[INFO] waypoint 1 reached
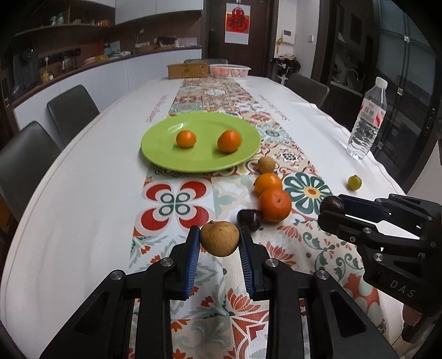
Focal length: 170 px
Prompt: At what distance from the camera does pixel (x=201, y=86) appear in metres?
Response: Roughly 0.674 metres

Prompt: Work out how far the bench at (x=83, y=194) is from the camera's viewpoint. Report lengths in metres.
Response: Roughly 0.214 metres

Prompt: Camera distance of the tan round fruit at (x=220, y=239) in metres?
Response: Roughly 0.104 metres

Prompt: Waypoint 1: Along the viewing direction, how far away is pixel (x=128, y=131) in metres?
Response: Roughly 0.357 metres

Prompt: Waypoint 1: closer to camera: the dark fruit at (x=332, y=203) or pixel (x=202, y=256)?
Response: The dark fruit at (x=332, y=203)

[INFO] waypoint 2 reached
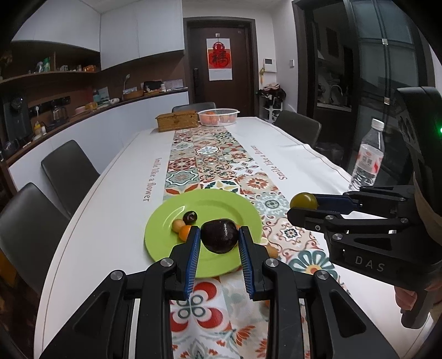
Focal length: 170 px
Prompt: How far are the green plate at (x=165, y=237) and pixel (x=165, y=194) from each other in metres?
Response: Roughly 0.160 metres

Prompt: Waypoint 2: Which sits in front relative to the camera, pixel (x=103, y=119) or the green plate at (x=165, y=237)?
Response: The green plate at (x=165, y=237)

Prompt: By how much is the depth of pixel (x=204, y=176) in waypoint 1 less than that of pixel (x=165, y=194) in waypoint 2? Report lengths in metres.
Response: 0.180 metres

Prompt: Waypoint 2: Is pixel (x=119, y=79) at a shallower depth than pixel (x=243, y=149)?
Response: No

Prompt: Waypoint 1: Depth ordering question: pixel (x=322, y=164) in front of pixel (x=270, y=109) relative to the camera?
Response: Yes

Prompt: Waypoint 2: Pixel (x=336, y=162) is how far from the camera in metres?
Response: Roughly 1.958 metres

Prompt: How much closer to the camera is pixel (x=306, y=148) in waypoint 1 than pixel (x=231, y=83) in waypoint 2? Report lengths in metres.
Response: 1.777 metres

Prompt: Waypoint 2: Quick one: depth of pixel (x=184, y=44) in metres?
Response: Roughly 1.340 metres

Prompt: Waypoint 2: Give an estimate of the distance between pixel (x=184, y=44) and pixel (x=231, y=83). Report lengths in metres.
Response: Roughly 0.952 metres

